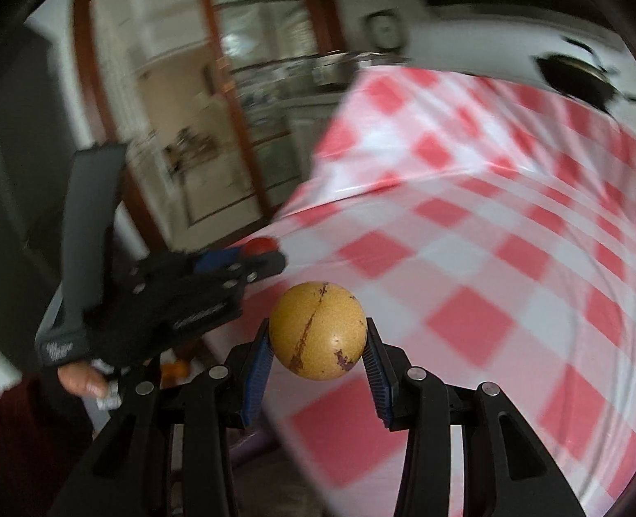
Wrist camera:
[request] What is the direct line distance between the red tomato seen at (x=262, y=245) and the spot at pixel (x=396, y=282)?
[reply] approximately 113 mm
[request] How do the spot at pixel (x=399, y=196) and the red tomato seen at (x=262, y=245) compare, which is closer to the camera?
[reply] the red tomato seen at (x=262, y=245)
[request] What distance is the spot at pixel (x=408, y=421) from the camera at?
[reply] approximately 61 mm
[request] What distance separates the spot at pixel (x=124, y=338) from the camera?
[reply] approximately 82 mm
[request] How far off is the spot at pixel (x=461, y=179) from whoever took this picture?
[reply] approximately 328 mm
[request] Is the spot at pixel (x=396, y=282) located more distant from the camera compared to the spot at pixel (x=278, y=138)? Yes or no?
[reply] no
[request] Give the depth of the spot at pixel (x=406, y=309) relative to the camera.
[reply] approximately 178 mm
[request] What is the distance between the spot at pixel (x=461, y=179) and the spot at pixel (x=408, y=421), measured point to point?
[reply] approximately 370 mm
